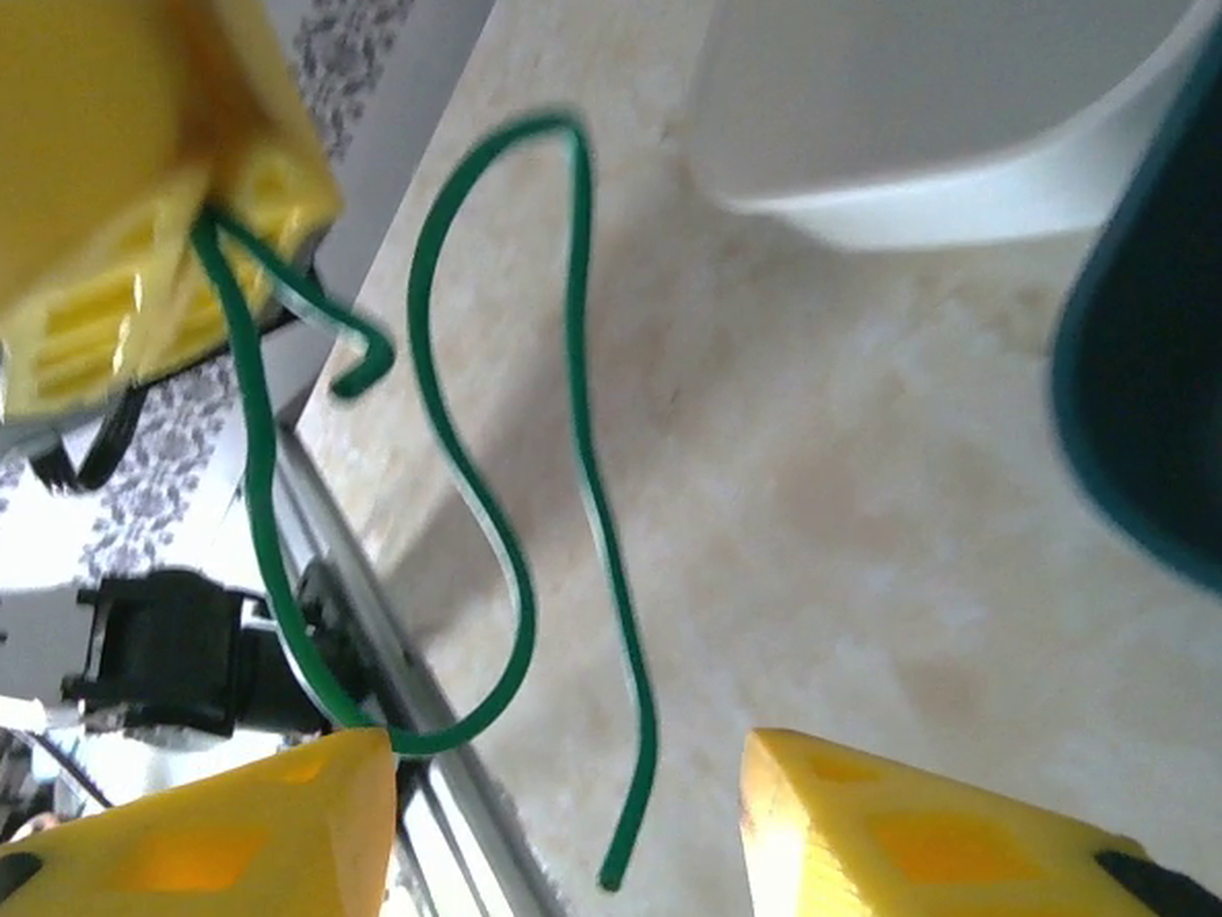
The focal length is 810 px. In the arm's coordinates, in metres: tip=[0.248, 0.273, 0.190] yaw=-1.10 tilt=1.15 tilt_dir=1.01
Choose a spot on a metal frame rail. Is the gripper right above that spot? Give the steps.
Metal frame rail: pixel (450, 847)
Where the gripper would land: (1102, 809)
Offset right in the picture ≈ -0.282 m
Offset up in the picture ≈ -0.007 m
Picture right, in the arm's axes = (cos(yaw), sin(yaw)) = (cos(-1.10), sin(-1.10)) = (0.454, -0.891)
Picture up, in the arm's axes = (-sin(yaw), cos(yaw)) = (0.891, 0.454)
Move = offset right · picture right + offset up · picture up = -0.282 · (0.454, -0.891) + (-0.007) · (0.891, 0.454) = (-0.134, 0.248) m
New position = tip + move = (0.248, 0.273) + (-0.134, 0.248) = (0.114, 0.521) m
Distance to move = √((-0.134)² + 0.248²) = 0.282 m
Lined up (within 0.02 m)? 0.282 ≥ 0.02, so no
